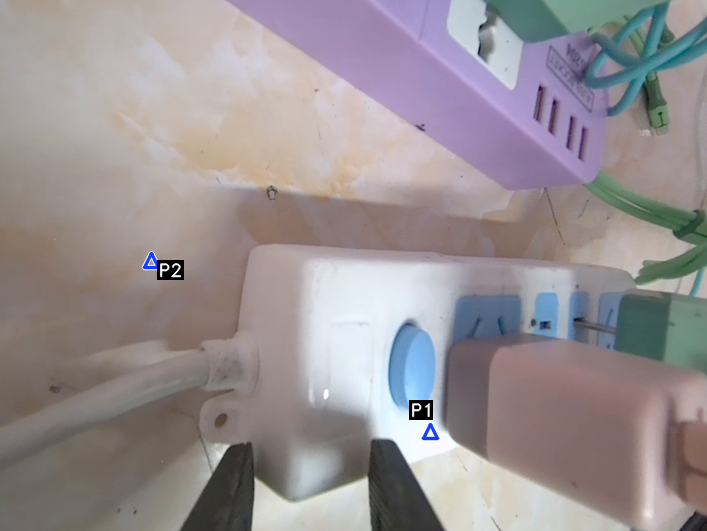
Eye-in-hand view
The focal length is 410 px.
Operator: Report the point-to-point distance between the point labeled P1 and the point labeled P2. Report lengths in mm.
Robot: 81 millimeters
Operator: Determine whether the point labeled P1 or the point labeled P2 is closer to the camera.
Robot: the point labeled P2
